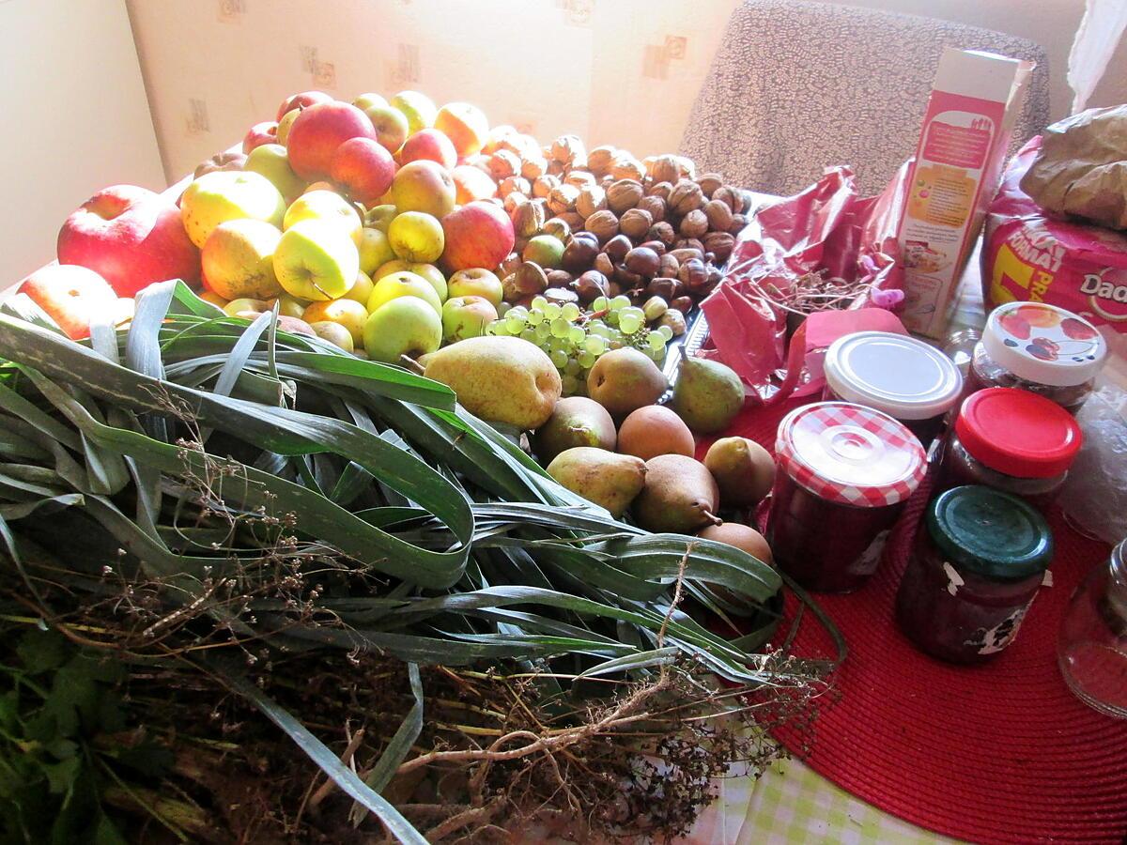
Query: How far is the cardboard box from me, looking through this camera (cm)? Format: JSON
Result: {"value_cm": 69.7}
Query: Does the jar of jam located at <838, 492> appear deeper in the image than the nut pile located at <612, 223>? Format: JSON
Result: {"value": false}
Query: What's the range from the camera to the bunch of green grapes (cm)? Format: JSON
Result: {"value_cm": 70.5}
Query: Can you tell how far the surface at <410, 708> is from the camera (cm)? Format: JSON
Result: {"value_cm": 44.9}
Query: Which object, the surface at <1054, 186> or the pink plastic bag located at <795, 255>, has more distance to the camera? Format: JSON
Result: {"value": "pink plastic bag located at <795, 255>"}
Query: distance from the bunch of green grapes located at <581, 334> to the pink plastic bag located at <795, 255> (cm)? Format: JSON
Result: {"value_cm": 21.1}
